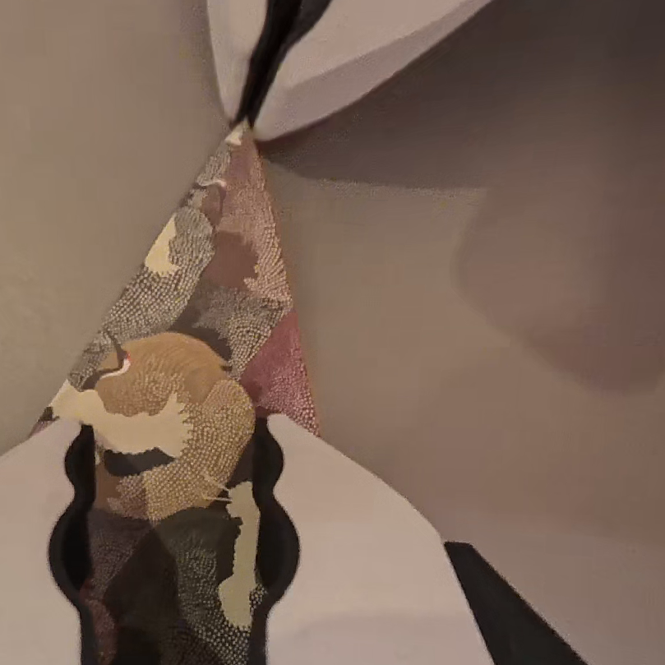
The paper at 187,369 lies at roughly 5.8 in from the camera.
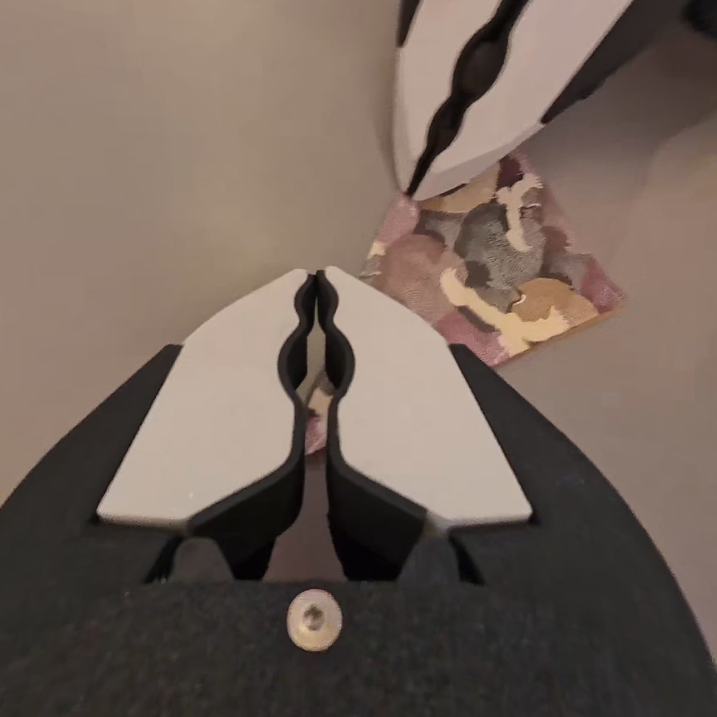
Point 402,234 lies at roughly 7.7 in from the camera.
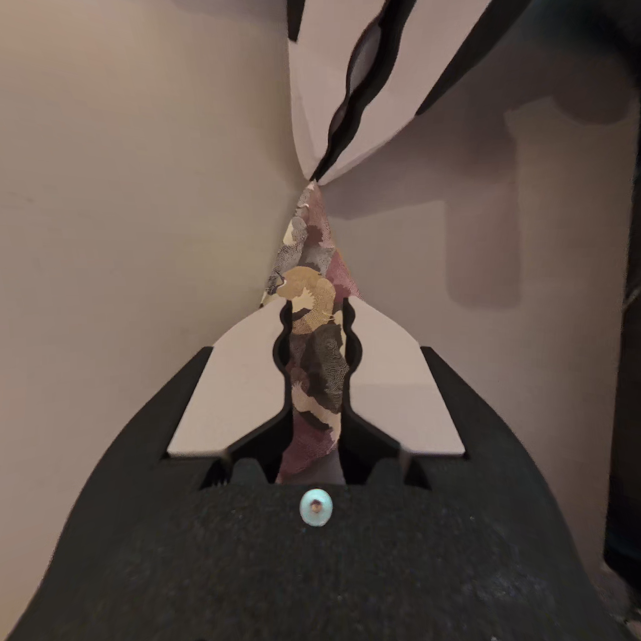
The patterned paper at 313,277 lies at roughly 6.3 in from the camera.
